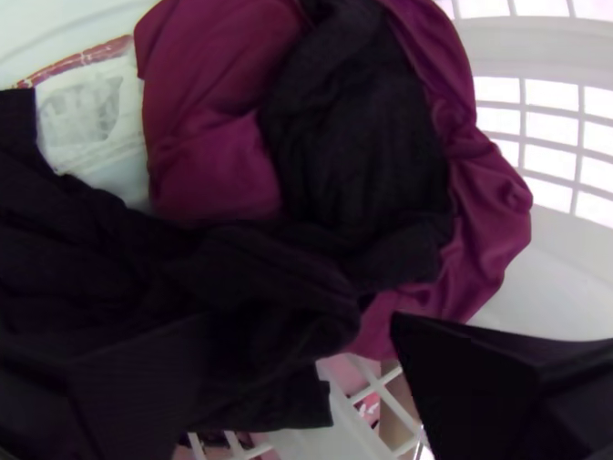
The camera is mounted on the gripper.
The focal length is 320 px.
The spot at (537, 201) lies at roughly 15.8cm from the camera.
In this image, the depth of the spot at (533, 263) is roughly 16.6cm.
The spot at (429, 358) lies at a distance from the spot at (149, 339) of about 7.5cm.
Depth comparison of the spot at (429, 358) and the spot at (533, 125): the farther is the spot at (533, 125).
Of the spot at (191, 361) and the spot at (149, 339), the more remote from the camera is the spot at (191, 361).
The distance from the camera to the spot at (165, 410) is 6.8cm.
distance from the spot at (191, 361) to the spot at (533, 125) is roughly 21.1cm
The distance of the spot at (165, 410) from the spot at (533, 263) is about 21.3cm.
